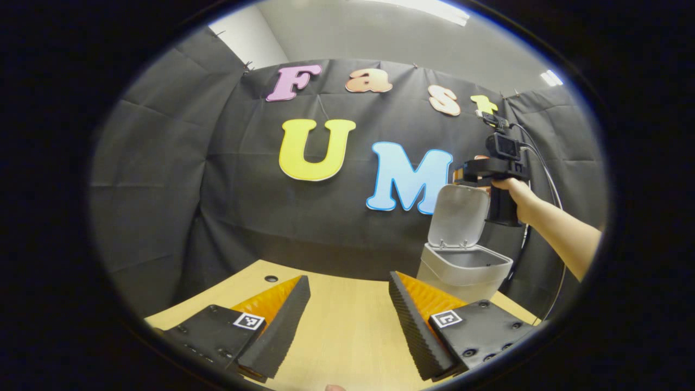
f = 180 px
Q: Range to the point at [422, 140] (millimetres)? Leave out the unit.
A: 734
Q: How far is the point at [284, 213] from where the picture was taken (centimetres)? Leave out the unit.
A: 75.8
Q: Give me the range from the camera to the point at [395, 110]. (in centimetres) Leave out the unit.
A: 74.3
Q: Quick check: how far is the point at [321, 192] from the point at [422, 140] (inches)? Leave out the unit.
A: 21.8
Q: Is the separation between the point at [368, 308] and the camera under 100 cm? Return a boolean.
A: True
